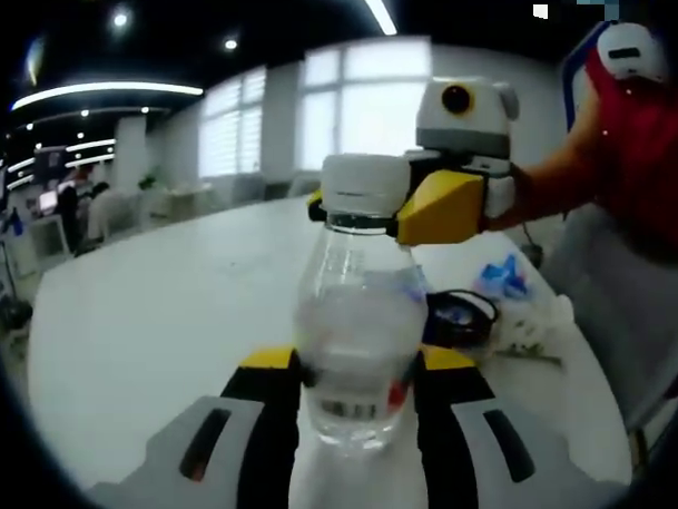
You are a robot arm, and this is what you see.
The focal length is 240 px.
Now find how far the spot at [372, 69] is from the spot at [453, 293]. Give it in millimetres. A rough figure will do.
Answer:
2882 millimeters
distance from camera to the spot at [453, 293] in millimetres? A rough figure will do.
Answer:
333 millimeters
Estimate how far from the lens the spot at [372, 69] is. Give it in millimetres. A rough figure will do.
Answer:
2139 millimeters
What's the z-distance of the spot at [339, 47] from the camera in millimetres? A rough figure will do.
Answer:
2165 millimeters
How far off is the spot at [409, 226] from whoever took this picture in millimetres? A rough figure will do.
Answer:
84 millimeters
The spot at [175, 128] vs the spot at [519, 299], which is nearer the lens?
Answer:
the spot at [519, 299]
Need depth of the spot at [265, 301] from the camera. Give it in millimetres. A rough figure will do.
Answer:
315 millimeters
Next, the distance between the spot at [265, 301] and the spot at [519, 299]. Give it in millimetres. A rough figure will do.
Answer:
366 millimeters
